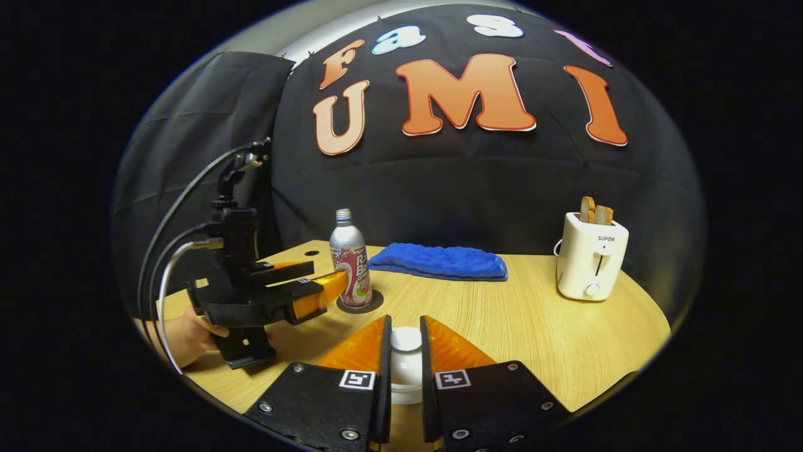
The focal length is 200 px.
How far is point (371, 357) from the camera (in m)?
0.090
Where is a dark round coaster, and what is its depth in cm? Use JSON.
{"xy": [377, 300], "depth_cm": 36.7}
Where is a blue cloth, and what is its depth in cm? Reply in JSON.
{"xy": [458, 264], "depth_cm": 45.9}
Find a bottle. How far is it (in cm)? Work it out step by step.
Location: (347, 242)
Opposite edges: (332, 261), (366, 255)
Apparent size = √((366 - 332)² + (261 - 255)²) = 35 px
Actual size ≈ 5.6 cm
Distance from the camera = focal length × actual size / apparent size = 200 × 5.6 / 35 = 32.0 cm
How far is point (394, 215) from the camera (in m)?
0.641
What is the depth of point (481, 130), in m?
0.429
